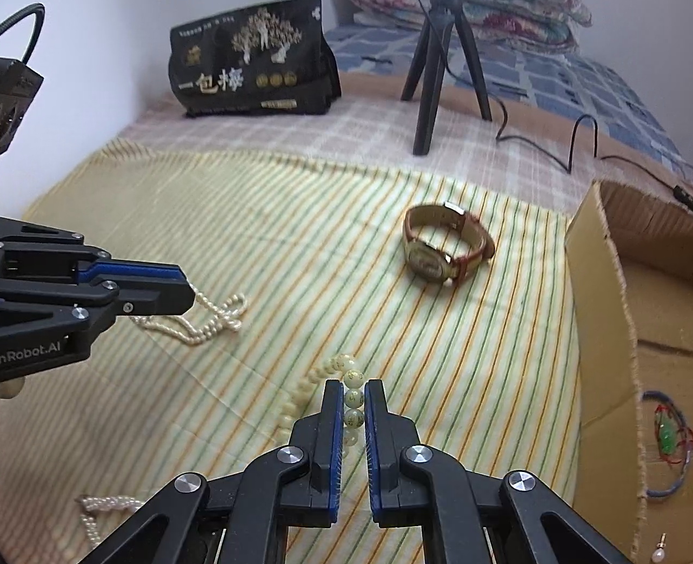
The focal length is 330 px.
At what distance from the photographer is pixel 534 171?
0.916 ft

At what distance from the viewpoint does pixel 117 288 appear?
11.8 cm

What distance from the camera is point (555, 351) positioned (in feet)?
0.549

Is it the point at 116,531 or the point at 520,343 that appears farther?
the point at 520,343

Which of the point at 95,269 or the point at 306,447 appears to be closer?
the point at 306,447

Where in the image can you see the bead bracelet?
[352, 396]

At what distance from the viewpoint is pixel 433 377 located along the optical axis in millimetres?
166

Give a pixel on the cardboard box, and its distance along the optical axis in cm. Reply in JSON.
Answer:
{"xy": [604, 350], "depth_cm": 12.9}

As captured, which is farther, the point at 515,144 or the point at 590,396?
the point at 515,144

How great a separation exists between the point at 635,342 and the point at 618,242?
0.139 m

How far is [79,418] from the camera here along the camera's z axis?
0.527 ft

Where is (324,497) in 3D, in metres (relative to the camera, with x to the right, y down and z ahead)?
(-0.005, 0.049, 0.065)

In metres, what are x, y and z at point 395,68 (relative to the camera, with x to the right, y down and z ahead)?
(0.083, -0.376, 0.493)

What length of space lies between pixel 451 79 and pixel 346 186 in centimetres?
39.3

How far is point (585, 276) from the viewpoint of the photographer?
0.554 feet

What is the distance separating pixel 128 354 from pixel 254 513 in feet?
0.611

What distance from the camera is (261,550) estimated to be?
1.77 inches

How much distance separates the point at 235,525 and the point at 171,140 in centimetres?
44.4

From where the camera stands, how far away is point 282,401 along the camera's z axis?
165 mm
